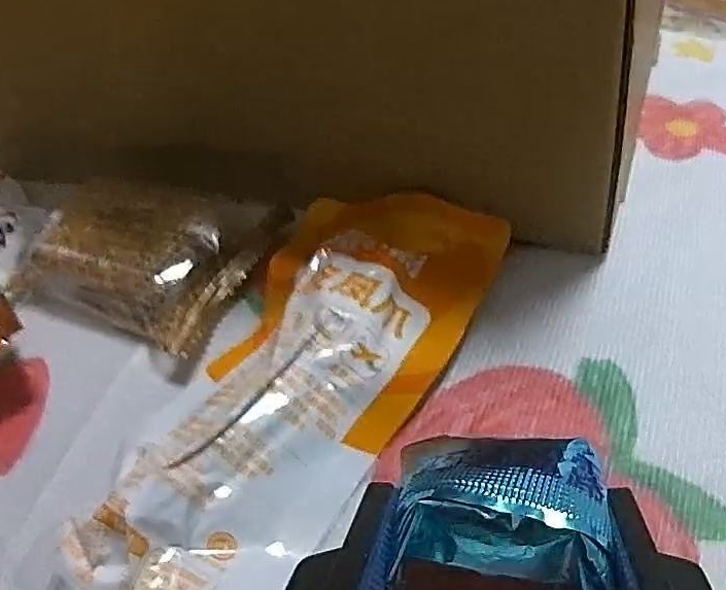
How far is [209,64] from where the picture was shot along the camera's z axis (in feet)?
0.604

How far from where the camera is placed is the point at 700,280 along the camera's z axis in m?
0.164

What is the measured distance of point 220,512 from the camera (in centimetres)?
12.8

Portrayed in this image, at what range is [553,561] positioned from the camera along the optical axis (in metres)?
0.089

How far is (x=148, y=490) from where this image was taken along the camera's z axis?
0.407 ft

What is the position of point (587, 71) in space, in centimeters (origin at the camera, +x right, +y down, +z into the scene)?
(5.1, -5.4, 13.8)

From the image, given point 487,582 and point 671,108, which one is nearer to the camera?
point 487,582

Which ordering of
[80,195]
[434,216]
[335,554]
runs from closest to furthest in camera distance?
[335,554], [434,216], [80,195]

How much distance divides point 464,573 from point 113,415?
0.107m

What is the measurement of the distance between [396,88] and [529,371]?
0.270 ft

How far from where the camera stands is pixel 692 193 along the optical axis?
193mm

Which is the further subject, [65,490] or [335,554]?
[65,490]

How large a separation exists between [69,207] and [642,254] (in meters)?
0.195

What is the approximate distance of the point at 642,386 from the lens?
143mm

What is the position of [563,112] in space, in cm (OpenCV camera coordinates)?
(4.8, -4.6, 14.8)

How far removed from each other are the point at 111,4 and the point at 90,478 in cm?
14.3

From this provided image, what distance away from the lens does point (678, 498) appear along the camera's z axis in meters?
0.120

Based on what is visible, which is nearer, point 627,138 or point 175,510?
point 175,510

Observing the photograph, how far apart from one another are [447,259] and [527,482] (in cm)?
8.4

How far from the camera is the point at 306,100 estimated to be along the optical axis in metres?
0.180

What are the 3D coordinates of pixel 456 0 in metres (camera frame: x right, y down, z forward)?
(0.019, -0.070, 0.139)

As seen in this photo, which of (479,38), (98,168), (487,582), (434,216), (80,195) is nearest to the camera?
(487,582)

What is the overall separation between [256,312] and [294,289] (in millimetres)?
20
